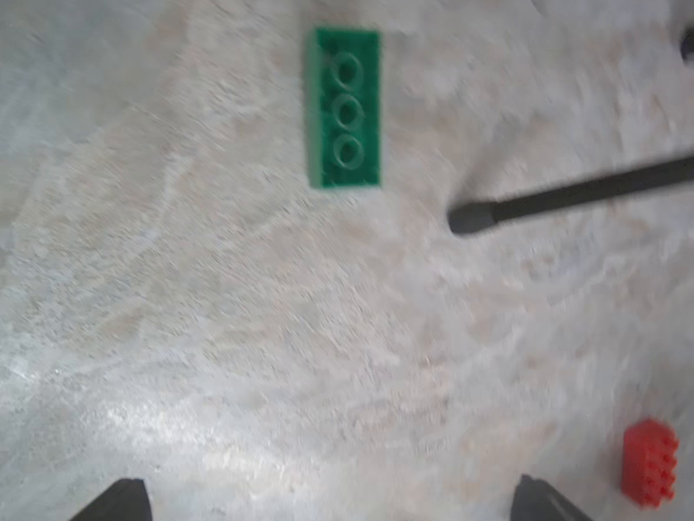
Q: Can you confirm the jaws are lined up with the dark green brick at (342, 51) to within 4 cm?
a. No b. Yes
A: a.
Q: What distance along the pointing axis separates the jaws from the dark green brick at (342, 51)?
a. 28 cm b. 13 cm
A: b.
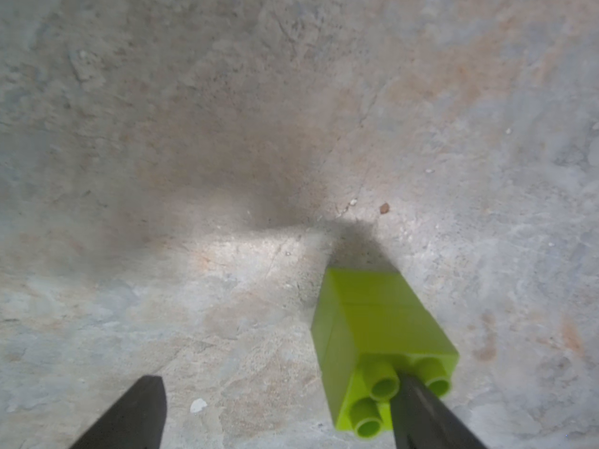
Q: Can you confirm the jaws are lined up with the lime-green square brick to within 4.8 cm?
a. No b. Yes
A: b.
